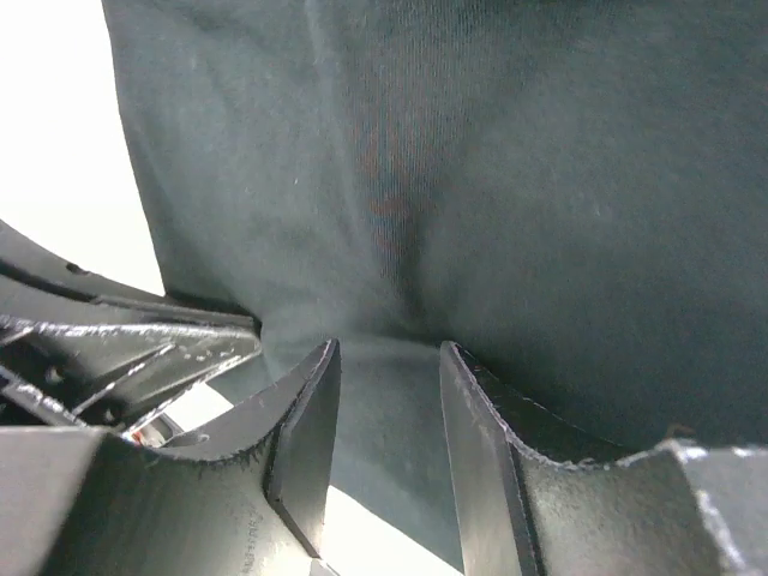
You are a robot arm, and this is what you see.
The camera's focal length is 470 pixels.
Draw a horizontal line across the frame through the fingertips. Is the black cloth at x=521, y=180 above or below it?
above
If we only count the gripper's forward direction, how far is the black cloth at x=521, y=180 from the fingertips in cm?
0.7 centimetres
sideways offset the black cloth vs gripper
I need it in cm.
3.1 centimetres to the right
